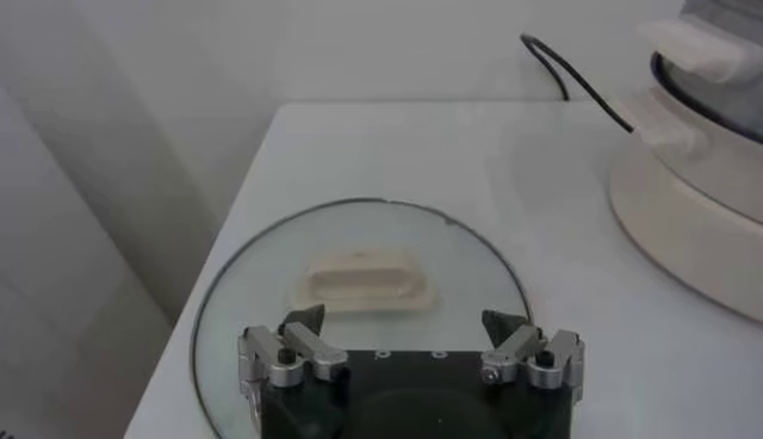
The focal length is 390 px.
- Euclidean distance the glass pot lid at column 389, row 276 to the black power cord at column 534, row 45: 17.0 inches.
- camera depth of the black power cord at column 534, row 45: 21.6 inches.
